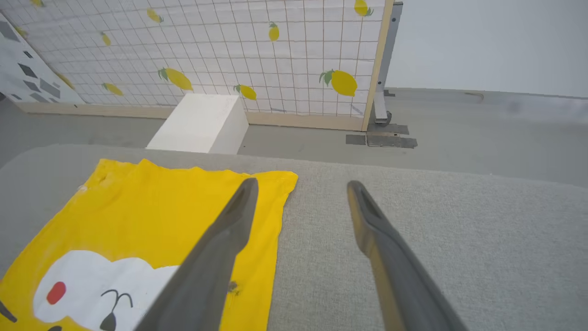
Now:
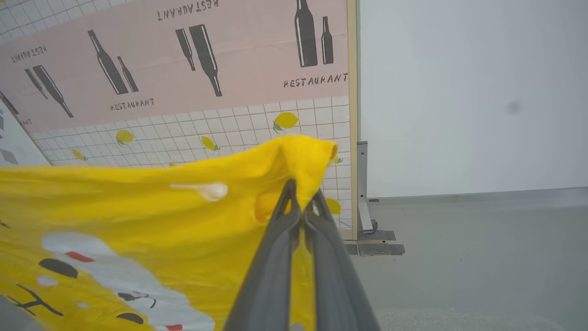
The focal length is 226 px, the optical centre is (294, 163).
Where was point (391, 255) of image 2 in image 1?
[401, 148]
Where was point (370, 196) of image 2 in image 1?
[388, 87]
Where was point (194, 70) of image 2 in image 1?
out of view
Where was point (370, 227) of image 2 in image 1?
[384, 116]
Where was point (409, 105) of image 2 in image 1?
out of view
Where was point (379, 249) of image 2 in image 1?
[389, 141]
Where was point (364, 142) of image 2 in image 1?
[400, 3]
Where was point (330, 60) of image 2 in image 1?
out of view
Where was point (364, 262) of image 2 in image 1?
[372, 153]
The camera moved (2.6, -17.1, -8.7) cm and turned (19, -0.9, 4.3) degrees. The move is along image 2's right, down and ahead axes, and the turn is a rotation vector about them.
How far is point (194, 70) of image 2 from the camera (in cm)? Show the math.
Same point in image 1: out of view, so can't triangulate
Depth ≈ 62.2 cm
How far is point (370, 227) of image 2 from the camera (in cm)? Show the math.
Same point in image 1: (384, 116)
Lens distortion: small
With the camera's turn undone = (384, 116) rotated by (-19, 0.9, -4.3) degrees = (386, 185)
Disparity in y = 185 - 227 = -42 px
Pixels from centre = 185 - 163 = 22 px
Depth = (focal length × move down - pixels from centre × move ahead) / disparity = (226 × (-17.1) - 22 × (-8.7)) / (-42) = (-3864.6 - (-191.4)) / (-42) = -3673.2 / (-42) = 87.5 cm
